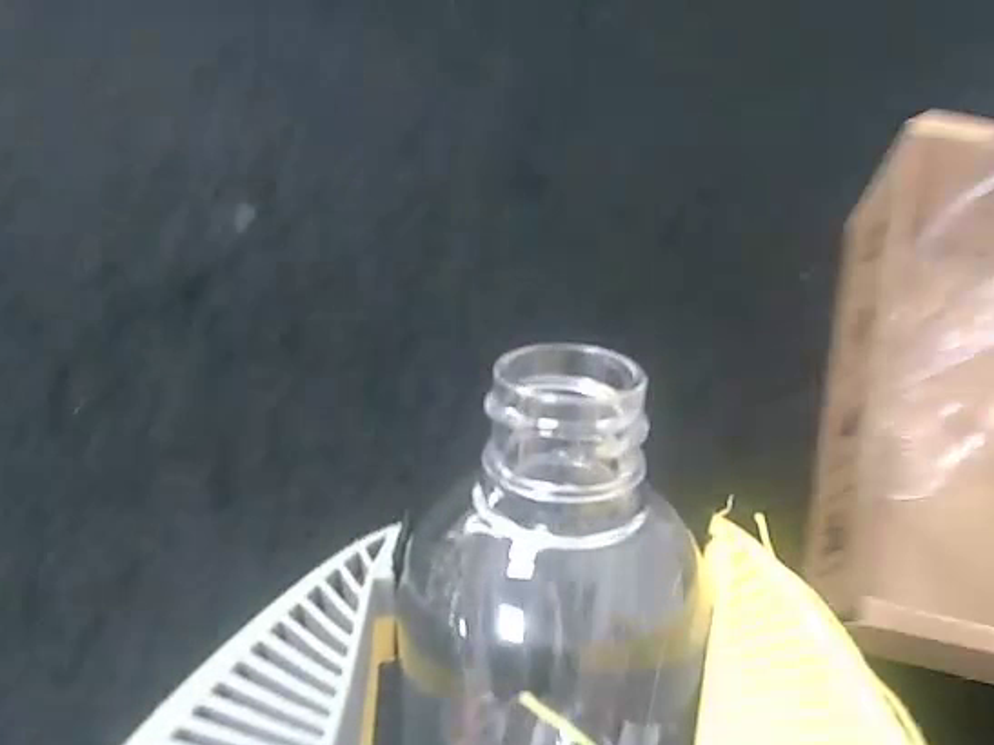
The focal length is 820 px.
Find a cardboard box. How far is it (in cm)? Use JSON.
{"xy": [971, 567], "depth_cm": 24.9}
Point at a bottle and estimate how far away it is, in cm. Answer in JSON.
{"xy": [551, 586], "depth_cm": 10.9}
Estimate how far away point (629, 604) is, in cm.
11.0
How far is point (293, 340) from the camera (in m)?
0.282
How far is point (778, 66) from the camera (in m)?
0.313
